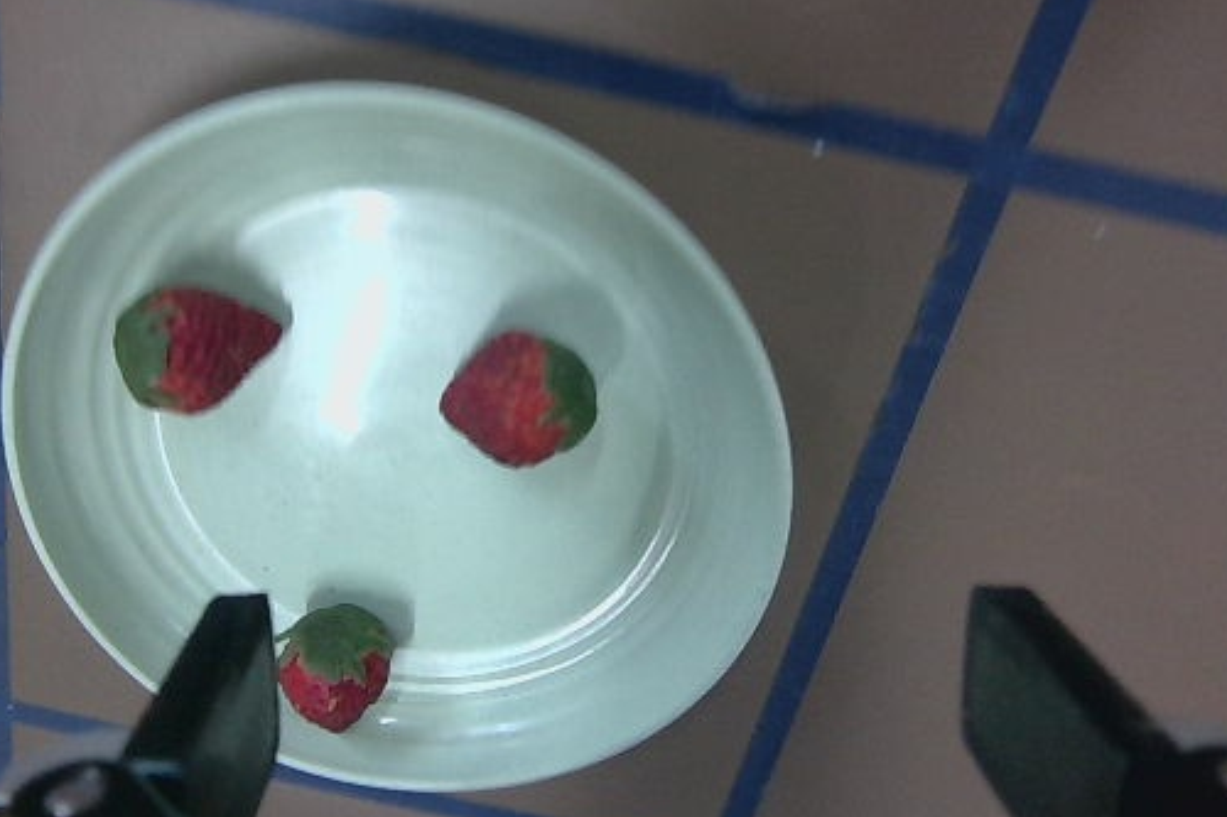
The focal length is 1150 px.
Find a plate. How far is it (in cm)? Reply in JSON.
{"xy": [568, 599], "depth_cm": 31.7}
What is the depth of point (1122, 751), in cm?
10.7
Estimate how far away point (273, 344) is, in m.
0.289
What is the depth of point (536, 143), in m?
0.243
